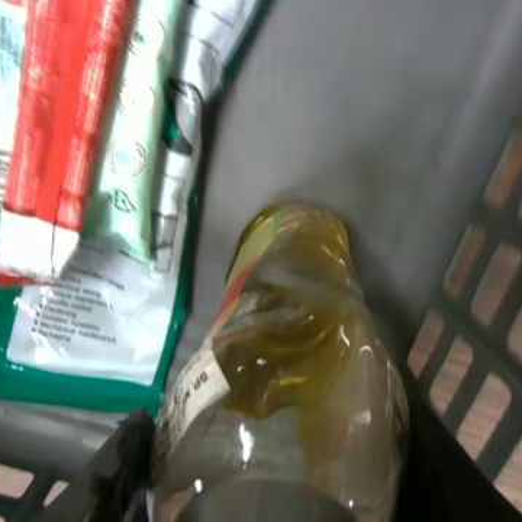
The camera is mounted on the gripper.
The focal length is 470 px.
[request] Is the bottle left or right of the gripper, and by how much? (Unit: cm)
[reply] right 0.6 cm
